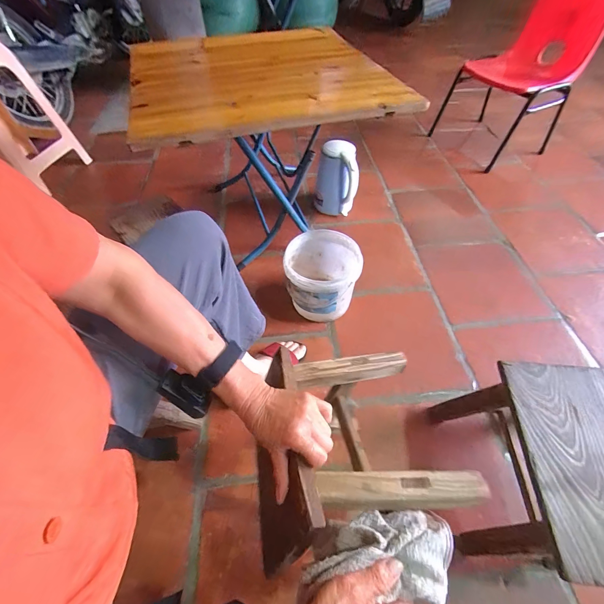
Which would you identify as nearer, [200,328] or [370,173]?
[200,328]

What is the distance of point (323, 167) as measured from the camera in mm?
1097

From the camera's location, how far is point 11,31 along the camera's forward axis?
1.404m

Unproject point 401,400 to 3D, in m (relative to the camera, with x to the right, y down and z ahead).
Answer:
(0.251, 0.248, 0.773)

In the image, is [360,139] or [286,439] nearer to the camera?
[286,439]

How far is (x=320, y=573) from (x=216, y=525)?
0.392 metres

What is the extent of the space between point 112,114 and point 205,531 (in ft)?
6.840

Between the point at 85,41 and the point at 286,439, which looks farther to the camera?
the point at 85,41

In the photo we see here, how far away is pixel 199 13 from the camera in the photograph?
1585 millimetres

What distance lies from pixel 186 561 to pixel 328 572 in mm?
434

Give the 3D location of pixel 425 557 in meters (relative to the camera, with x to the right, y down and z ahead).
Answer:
(0.128, 0.266, 0.319)

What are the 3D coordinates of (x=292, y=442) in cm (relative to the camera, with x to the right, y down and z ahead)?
(-1.1, 16.6, 36.1)

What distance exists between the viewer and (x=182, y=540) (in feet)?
2.007

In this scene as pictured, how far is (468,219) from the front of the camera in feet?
4.051

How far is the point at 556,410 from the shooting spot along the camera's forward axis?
50.0 cm

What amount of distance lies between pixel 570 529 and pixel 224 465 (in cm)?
60.3

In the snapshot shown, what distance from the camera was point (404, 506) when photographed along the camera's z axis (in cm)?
37.3

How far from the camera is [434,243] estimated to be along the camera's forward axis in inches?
46.01

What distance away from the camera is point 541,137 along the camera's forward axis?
1.662 meters

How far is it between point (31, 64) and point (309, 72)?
1.600m

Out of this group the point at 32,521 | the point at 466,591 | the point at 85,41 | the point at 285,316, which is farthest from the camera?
the point at 85,41

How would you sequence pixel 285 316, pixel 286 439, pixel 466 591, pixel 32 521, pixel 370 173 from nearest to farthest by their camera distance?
1. pixel 32 521
2. pixel 286 439
3. pixel 466 591
4. pixel 285 316
5. pixel 370 173

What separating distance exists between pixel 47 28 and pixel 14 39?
15.3 cm
